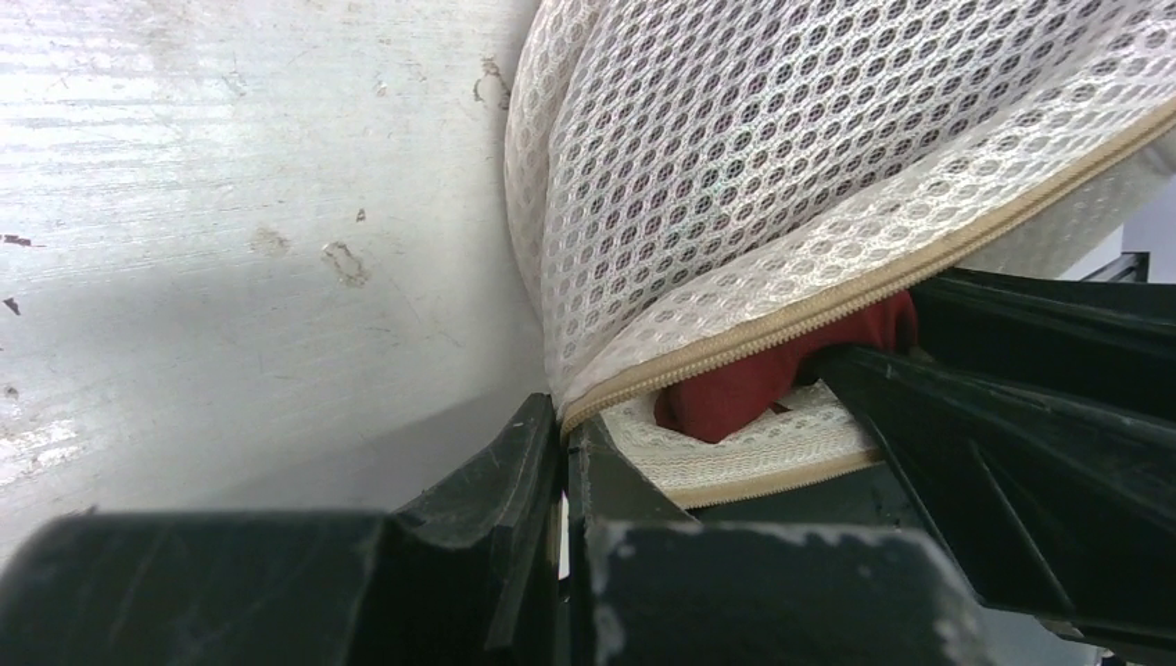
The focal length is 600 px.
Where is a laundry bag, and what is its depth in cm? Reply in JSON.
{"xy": [777, 153], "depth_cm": 11.4}
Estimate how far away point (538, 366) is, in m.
0.175
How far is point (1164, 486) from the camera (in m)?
0.117
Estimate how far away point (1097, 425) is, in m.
0.127
